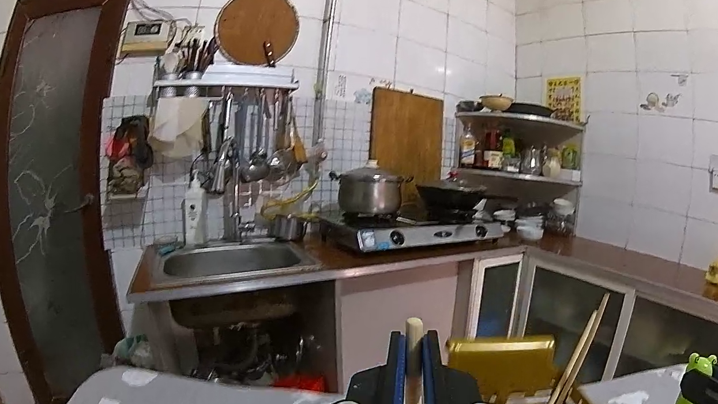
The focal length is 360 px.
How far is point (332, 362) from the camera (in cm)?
116.7
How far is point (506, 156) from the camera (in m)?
1.878
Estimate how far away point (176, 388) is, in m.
0.398
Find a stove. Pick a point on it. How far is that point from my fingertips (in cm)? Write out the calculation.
Where the fingertips would meet: at (412, 348), depth: about 13.1 cm
Stove: at (414, 227), depth: about 128.7 cm
Forward = object depth - fingertip depth = 128.7 - 13.1 = 115.6 cm
Right of the fingertips: about 0.6 cm
Down from the fingertips: about -13.4 cm
Distance = sqrt(forward^2 + right^2 + down^2) = sqrt(115.6^2 + 0.6^2 + (-13.4)^2) = 116.4 cm
